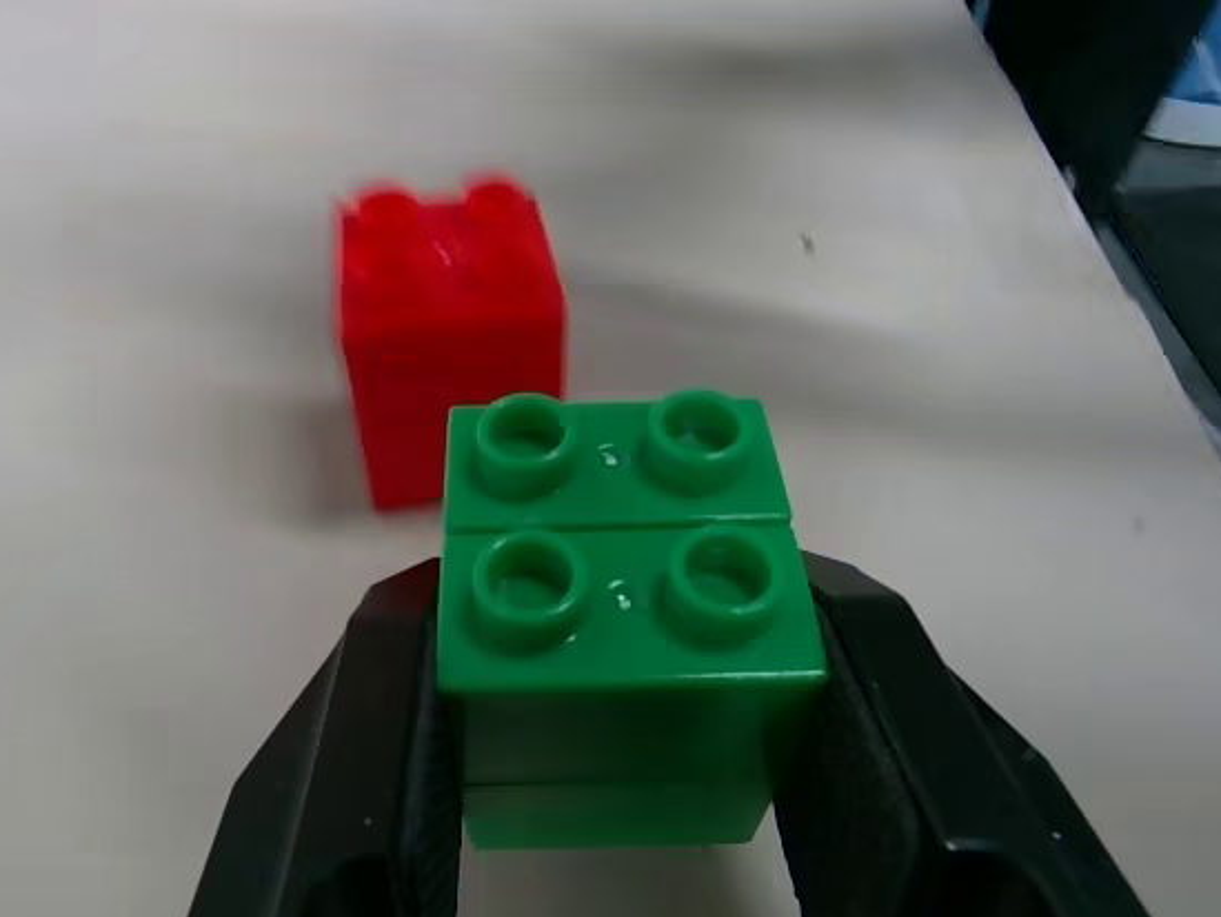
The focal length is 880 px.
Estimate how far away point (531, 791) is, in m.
0.086
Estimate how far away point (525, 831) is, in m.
0.093
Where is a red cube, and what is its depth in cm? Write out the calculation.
Pixel: (451, 294)
Opposite edges: (342, 351), (561, 333)
Size in pixels = √((561 - 342)² + (351 - 333)²) = 220 px
Actual size ≈ 2.9 cm
Distance from the camera = focal length · actual size / size in pixels = 880 · 2.9 / 220 = 11.6 cm
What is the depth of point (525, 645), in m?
0.072
